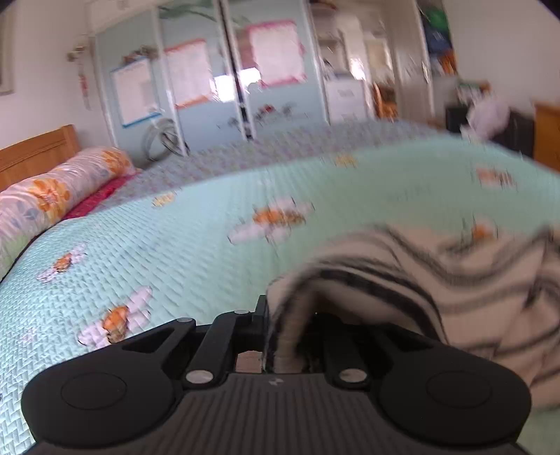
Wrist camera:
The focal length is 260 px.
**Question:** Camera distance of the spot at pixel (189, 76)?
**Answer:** Its depth is about 1.9 m.

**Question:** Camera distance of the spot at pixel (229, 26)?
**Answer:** Its depth is about 1.7 m.

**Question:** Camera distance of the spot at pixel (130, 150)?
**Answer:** Its depth is about 2.2 m.

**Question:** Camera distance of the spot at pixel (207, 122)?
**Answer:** Its depth is about 2.2 m.

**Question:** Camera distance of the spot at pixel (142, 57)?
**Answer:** Its depth is about 1.7 m.

